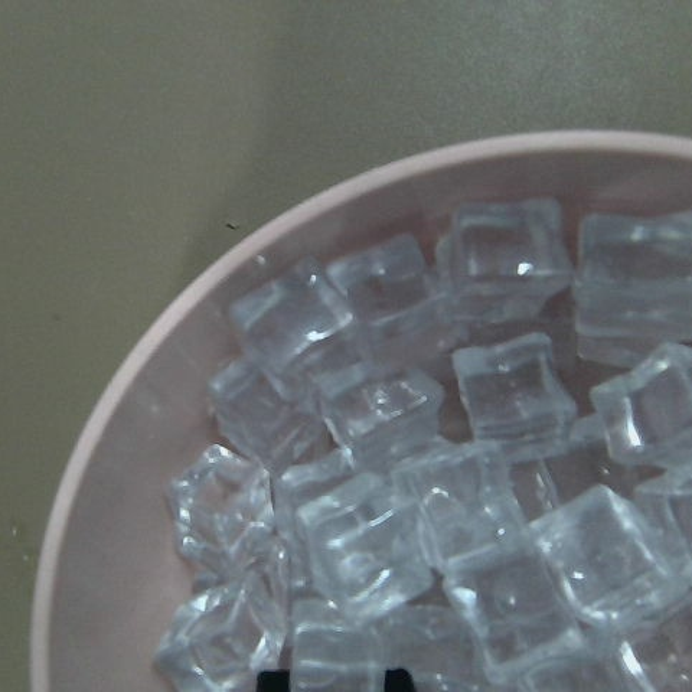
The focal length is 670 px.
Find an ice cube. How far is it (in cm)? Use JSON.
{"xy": [619, 577], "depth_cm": 14.8}
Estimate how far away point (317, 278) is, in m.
0.145
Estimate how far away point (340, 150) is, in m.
0.221
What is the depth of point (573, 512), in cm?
15.3
